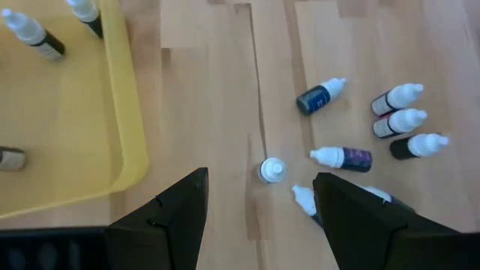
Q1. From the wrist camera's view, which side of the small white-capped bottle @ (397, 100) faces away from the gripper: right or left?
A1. right

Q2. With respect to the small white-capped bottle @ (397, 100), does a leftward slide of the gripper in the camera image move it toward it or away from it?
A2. away from it

